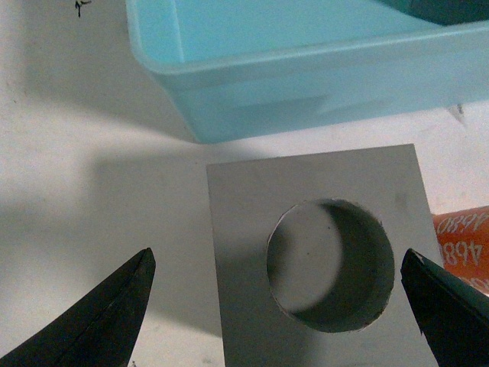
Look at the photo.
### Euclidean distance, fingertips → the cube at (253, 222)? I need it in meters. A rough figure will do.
Around 0.02 meters, I'd say.

